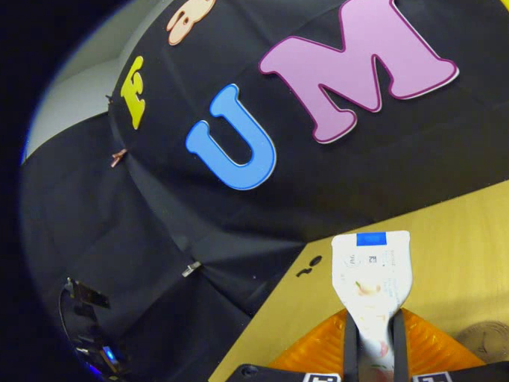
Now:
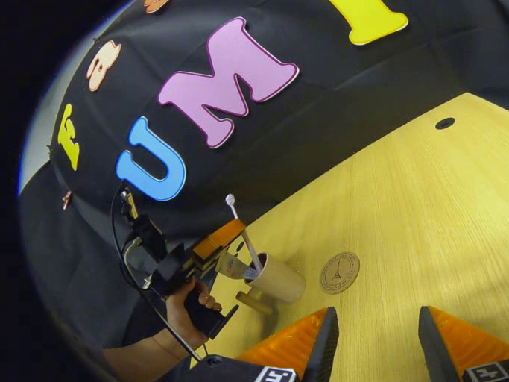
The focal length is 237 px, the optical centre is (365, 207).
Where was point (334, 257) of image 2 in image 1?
[477, 324]
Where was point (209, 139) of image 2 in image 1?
[317, 131]
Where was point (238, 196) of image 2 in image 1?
[331, 204]
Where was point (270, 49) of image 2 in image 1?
[425, 36]
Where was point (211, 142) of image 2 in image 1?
[320, 135]
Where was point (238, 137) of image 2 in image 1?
[356, 137]
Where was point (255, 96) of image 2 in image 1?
[396, 90]
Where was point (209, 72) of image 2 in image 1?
[338, 46]
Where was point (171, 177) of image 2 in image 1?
[254, 164]
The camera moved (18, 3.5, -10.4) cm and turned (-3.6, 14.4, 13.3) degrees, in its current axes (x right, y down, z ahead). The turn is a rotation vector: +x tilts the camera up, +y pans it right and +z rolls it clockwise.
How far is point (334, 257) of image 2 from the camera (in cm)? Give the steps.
Same point in image 1: (477, 324)
Lens distortion: too large to triangulate
Depth: about 42.4 cm
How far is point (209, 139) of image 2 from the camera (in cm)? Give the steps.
Same point in image 1: (317, 131)
Lens distortion: too large to triangulate
Depth: about 58.9 cm
